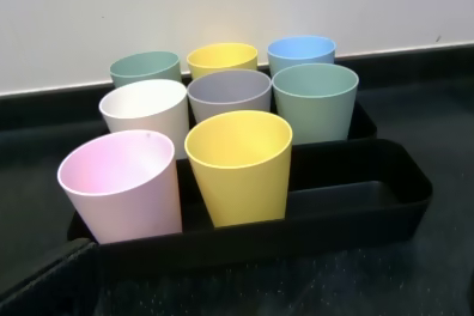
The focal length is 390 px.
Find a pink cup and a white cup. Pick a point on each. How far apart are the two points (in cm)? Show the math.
Pink cup: pixel (117, 174), depth ≈ 29.6 cm
White cup: pixel (141, 105), depth ≈ 37.6 cm
Offset across the image ≈ 6.2 cm
Depth offset = 37.6 - 29.6 = 8.0 cm
Distance = √(offset across the image² + depth offset²) = √(6.2² + 8.0²) = 10.1 cm
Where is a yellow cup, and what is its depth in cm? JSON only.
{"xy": [239, 141], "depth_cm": 30.9}
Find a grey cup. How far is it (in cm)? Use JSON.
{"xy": [231, 90], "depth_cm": 38.3}
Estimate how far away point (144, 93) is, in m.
0.38
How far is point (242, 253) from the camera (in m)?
0.28
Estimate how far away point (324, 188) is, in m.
0.35
